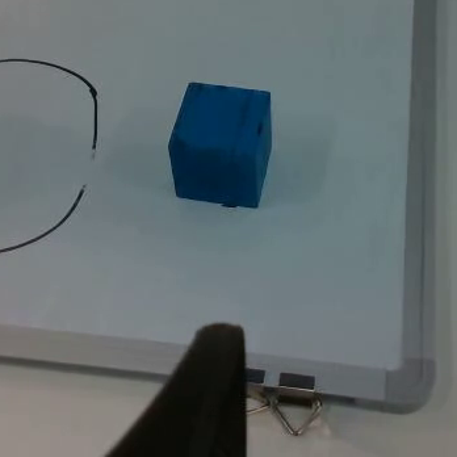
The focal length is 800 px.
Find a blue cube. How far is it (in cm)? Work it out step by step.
Location: (221, 138)
Edges: (212, 201), (227, 87)
Apparent size = sqrt((227 - 212)^2 + (201 - 87)^2) = 115 px
Physical size: about 6.7 cm
Depth = focal length * physical size / apparent size = 800 * 6.7 / 115 = 46.6 cm
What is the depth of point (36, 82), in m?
0.54
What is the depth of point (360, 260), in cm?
44.2
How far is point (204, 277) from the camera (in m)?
0.44
